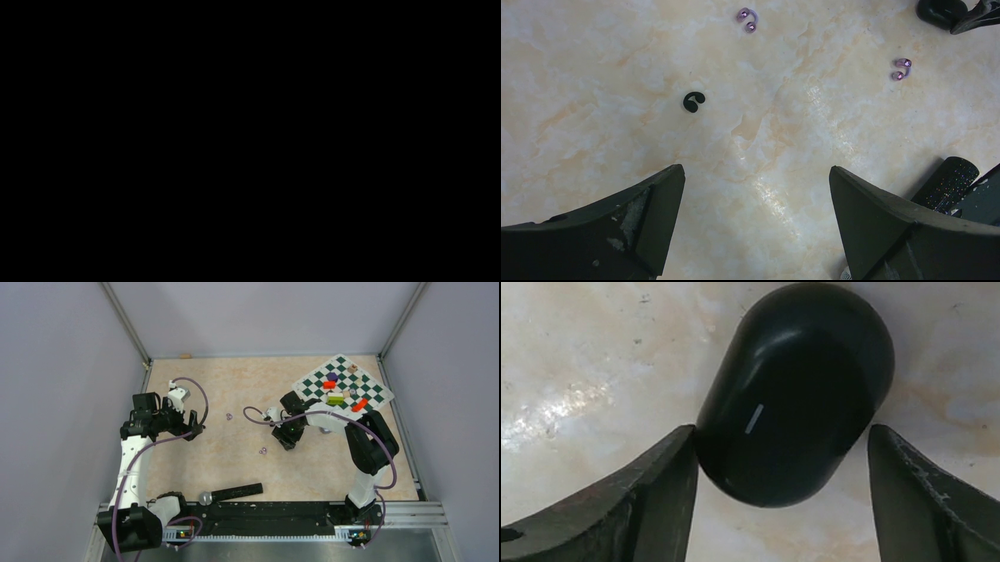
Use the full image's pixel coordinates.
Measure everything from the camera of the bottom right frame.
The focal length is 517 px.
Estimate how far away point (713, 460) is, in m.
0.134
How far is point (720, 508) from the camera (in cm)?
17.4
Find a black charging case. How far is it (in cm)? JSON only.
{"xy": [796, 385], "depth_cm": 12.1}
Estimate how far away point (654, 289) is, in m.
0.136
